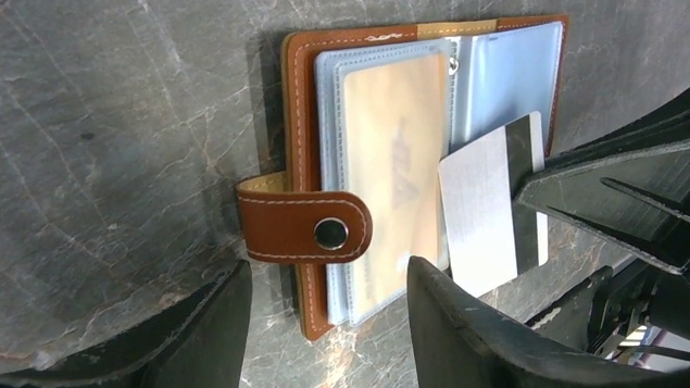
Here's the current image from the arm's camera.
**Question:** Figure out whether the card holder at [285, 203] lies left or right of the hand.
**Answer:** left

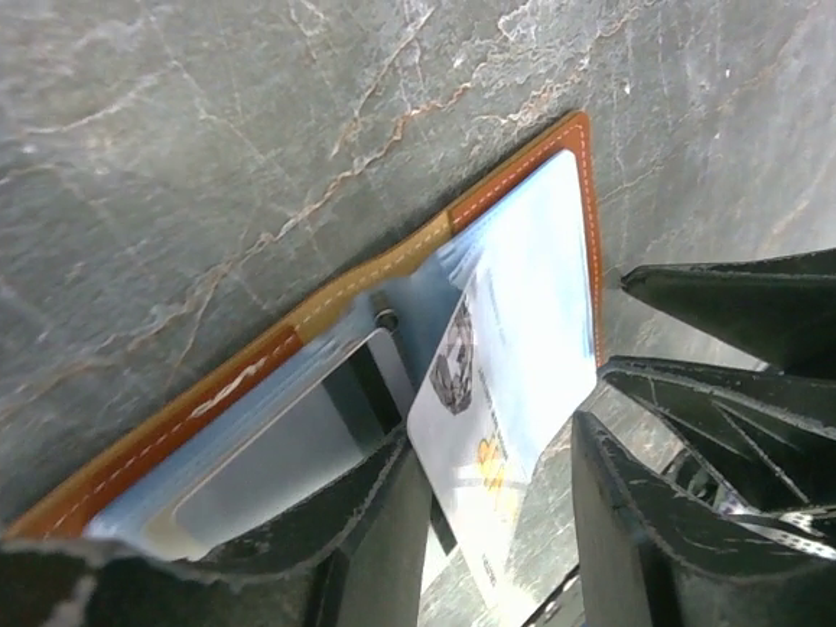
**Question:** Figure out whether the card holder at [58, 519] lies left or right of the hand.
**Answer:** left

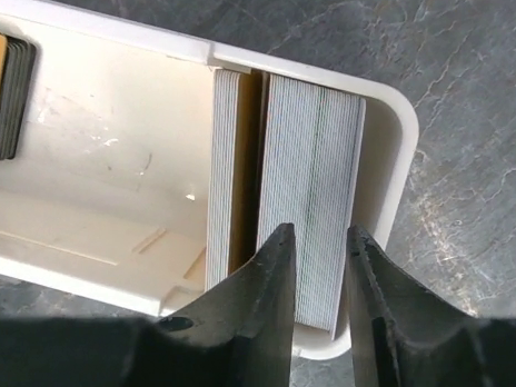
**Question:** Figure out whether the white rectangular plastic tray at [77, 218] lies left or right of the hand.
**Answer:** left

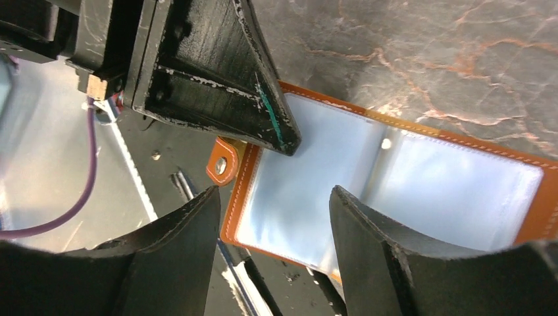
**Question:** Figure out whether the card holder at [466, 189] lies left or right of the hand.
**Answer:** right

